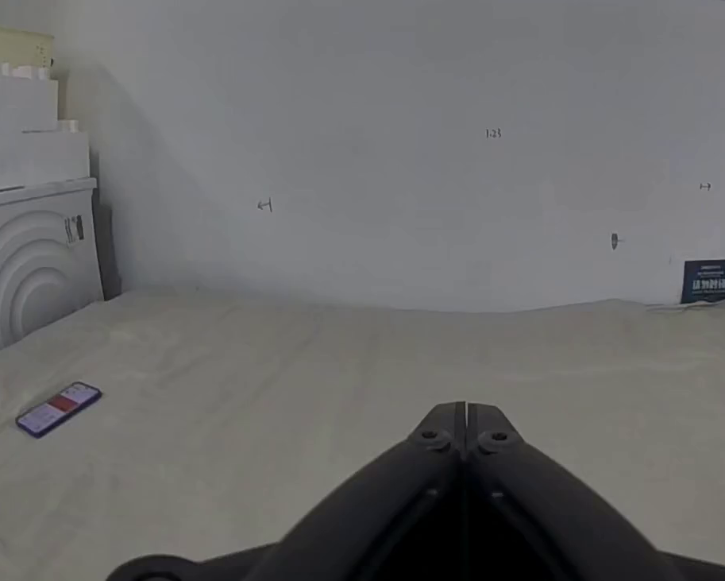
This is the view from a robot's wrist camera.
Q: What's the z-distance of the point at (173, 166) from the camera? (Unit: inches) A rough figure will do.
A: 53 inches or so.
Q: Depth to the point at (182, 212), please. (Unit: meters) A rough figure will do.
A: About 1.37 meters.
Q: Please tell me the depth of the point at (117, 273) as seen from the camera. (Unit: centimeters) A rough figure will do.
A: About 152 centimeters.
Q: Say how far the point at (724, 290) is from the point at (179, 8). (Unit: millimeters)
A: The distance is about 1907 millimeters.
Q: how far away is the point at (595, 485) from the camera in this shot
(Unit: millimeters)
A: Depth: 487 millimeters.
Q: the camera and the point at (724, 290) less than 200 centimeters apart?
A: Yes
